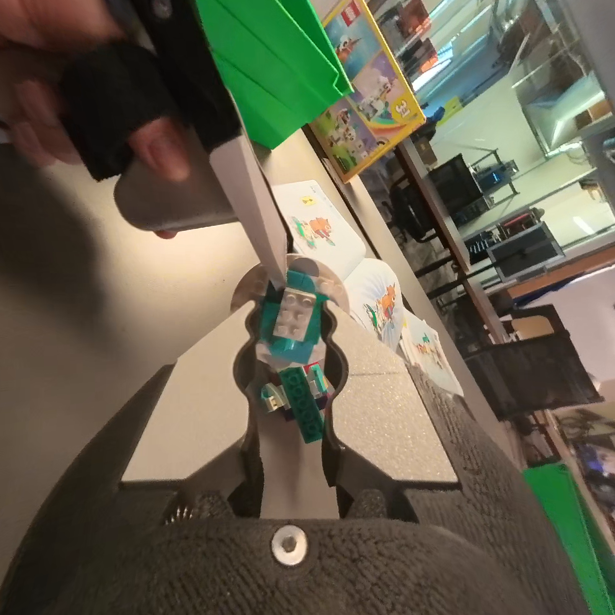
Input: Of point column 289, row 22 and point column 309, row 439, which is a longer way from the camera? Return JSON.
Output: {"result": "point column 289, row 22"}
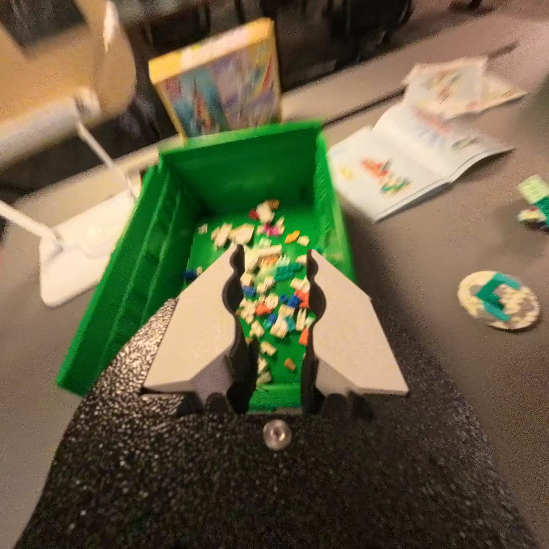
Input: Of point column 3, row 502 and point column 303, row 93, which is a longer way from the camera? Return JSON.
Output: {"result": "point column 303, row 93"}
